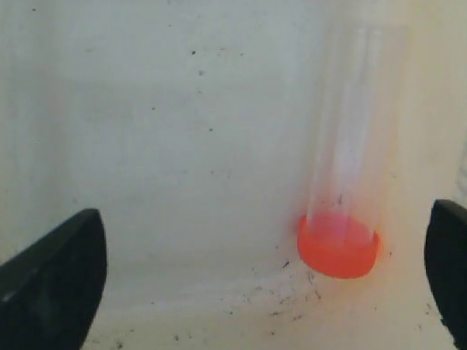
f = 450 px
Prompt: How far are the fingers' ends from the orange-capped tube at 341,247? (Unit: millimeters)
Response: 81 millimetres

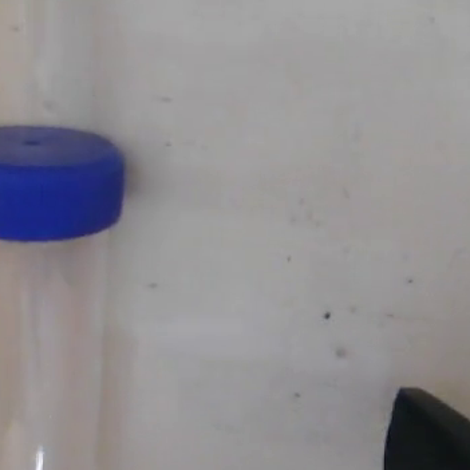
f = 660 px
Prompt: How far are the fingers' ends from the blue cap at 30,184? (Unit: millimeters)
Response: 52 millimetres

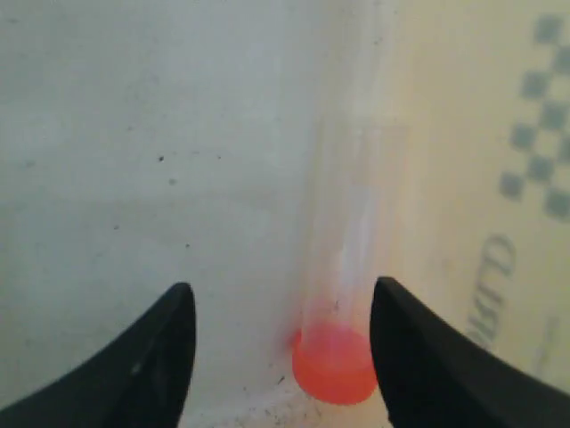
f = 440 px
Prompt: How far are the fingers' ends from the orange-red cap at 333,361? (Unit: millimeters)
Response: 61 millimetres

